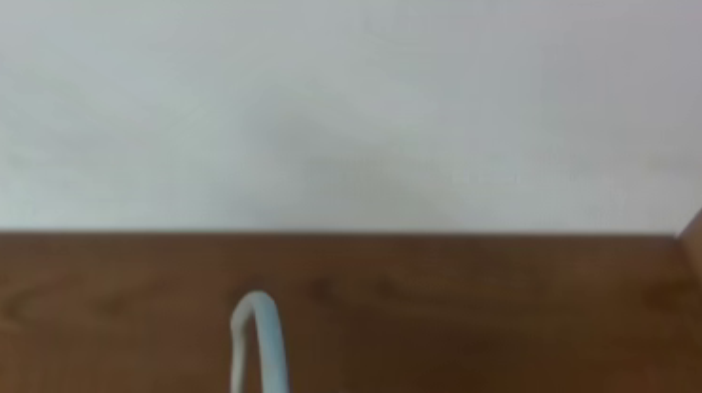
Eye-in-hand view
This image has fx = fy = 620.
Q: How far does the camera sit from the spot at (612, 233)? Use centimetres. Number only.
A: 80.8
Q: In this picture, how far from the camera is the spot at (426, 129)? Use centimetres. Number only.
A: 64.4
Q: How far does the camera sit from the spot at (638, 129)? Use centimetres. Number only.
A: 67.7
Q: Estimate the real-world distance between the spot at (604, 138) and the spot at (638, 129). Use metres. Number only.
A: 0.032
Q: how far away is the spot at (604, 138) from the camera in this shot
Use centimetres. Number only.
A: 68.3
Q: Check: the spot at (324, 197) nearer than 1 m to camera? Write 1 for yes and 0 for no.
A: 1
